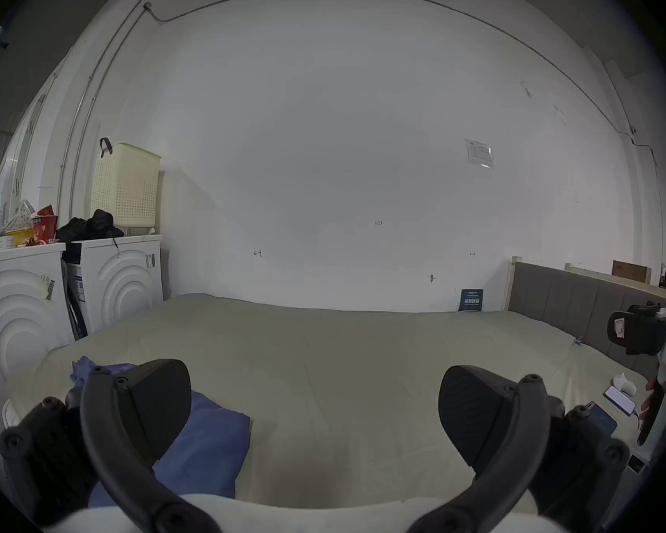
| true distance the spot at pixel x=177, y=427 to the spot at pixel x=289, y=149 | 125 cm |
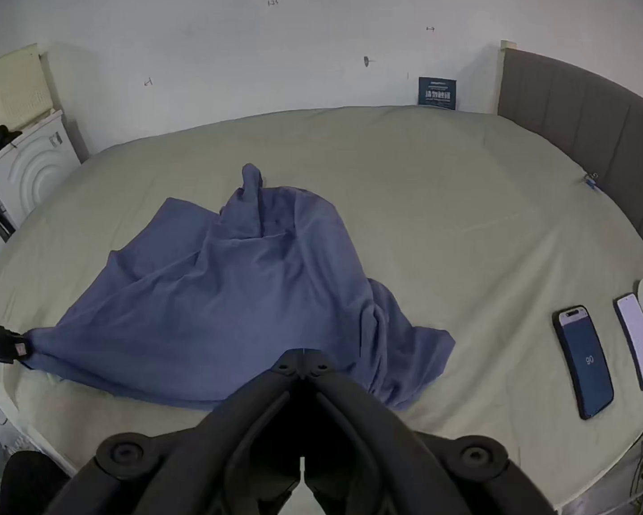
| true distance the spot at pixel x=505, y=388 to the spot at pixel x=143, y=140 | 145 cm |
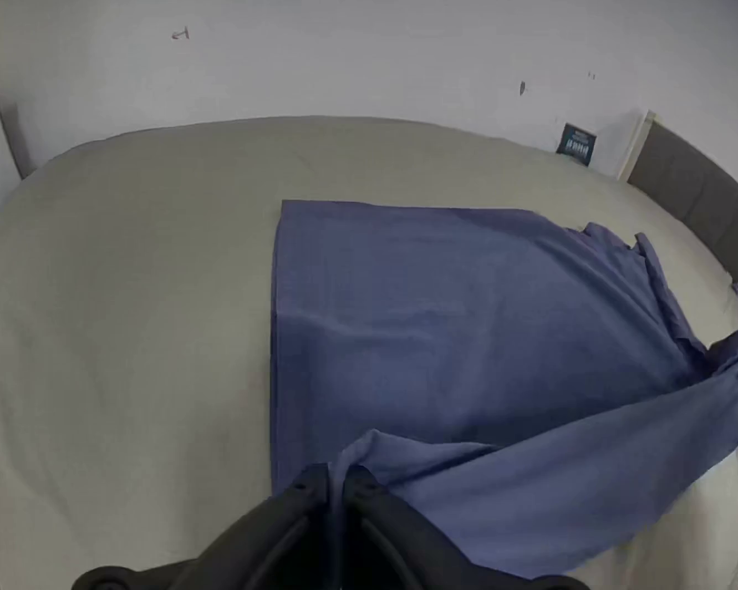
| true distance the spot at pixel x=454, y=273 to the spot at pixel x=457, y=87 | 79 cm |
